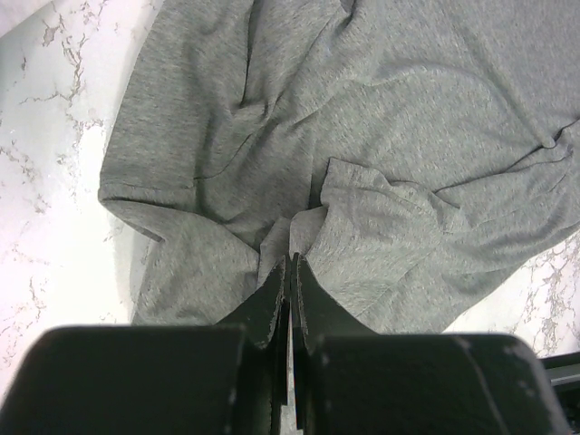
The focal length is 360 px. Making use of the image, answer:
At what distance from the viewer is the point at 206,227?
0.240 meters

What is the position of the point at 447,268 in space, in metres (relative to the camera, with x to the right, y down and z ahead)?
(0.151, 0.050, 0.352)

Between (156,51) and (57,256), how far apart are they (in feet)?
0.479

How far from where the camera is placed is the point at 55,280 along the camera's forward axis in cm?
23.2

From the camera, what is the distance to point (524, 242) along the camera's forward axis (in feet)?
1.191

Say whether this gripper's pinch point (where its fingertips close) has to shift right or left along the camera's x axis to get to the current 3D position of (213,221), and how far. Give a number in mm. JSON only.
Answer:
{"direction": "left", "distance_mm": 55}

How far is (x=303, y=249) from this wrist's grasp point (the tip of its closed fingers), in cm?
10.9

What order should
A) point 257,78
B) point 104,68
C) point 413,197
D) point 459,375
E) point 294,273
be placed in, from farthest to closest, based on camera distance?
point 413,197 → point 257,78 → point 104,68 → point 294,273 → point 459,375

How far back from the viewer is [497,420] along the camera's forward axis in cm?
2.9

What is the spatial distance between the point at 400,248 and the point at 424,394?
11.33 inches

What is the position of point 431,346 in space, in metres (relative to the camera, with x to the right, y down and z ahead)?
(0.012, 0.012, 0.032)

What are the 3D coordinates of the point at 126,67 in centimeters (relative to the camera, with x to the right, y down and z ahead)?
(-10.4, -9.4, 21.8)

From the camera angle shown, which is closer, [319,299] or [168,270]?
[319,299]

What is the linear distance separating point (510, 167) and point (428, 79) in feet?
0.448

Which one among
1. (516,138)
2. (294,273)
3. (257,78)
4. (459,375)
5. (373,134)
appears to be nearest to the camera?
(459,375)

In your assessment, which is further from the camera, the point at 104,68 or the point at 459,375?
the point at 104,68

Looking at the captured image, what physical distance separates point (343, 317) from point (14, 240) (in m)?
0.230

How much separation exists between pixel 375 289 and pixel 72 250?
245 mm

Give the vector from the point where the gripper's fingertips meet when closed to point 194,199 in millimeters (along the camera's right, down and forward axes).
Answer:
(-67, -32, 92)

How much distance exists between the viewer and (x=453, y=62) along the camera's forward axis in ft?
0.996

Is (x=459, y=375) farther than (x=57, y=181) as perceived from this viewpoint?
No

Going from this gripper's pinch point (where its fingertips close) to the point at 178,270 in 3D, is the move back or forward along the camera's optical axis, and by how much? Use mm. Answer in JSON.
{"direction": "forward", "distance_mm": 93}

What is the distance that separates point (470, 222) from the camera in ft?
1.092

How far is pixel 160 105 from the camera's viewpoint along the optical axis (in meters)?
0.229

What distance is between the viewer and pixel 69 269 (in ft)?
0.766

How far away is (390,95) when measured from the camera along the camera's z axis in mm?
289

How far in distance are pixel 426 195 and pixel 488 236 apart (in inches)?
3.64
